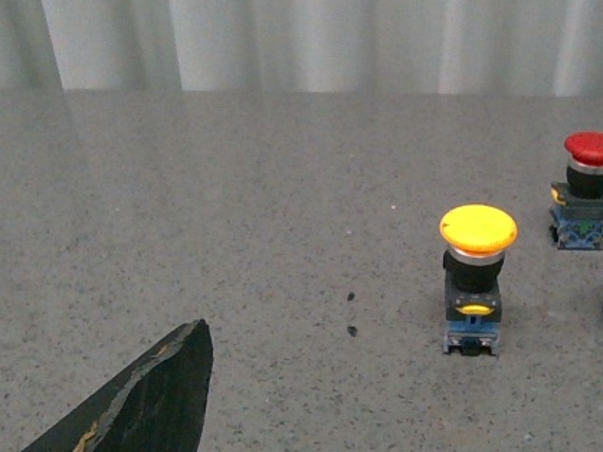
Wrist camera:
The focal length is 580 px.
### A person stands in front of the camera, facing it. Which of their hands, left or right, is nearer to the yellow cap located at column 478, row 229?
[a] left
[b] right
a

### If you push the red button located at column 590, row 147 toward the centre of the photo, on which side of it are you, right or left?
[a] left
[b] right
b

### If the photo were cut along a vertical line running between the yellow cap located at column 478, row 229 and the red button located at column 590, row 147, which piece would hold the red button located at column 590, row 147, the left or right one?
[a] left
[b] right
b

